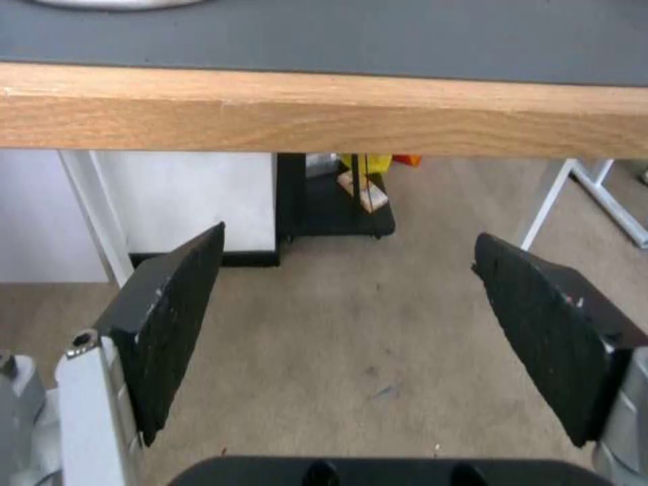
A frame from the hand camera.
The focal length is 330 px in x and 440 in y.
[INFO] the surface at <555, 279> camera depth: 89mm.
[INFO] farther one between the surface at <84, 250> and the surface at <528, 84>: The surface at <84, 250>.
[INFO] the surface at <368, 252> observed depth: 1226mm.
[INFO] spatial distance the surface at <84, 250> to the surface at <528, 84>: 1188mm.
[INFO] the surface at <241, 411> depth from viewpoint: 862mm.
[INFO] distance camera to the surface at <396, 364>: 965mm.
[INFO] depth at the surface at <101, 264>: 1048mm.
